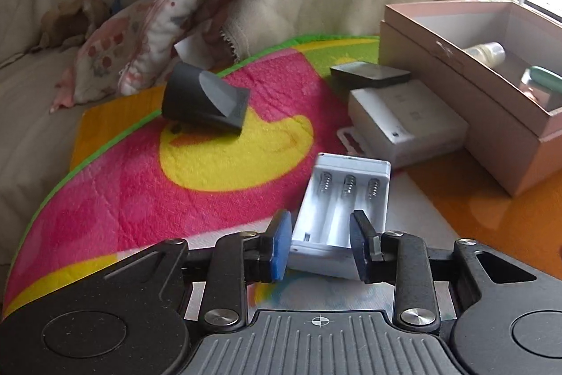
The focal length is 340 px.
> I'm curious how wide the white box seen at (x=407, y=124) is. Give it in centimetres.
7.4 cm
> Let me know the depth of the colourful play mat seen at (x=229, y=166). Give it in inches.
9.0 in
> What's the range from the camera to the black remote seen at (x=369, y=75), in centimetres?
27.4 cm
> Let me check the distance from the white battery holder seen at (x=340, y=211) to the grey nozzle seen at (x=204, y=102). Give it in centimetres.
14.4 cm
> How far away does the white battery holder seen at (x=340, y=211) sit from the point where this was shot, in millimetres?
163 mm
